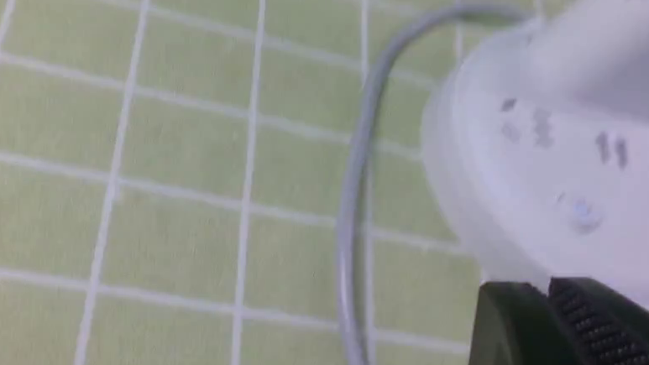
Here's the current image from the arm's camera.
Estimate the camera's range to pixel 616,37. 302 millimetres.
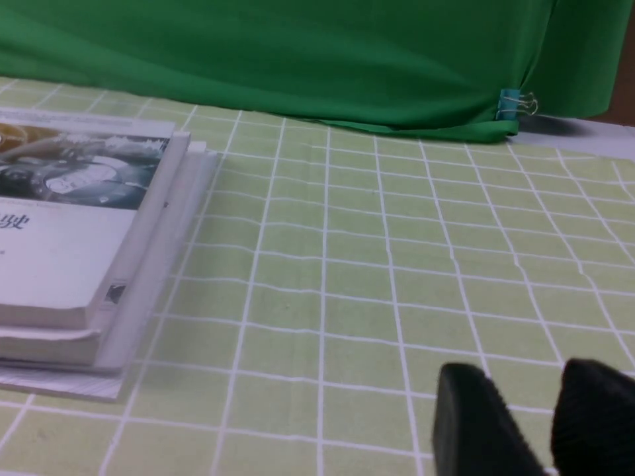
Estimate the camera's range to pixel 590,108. 640 millimetres.
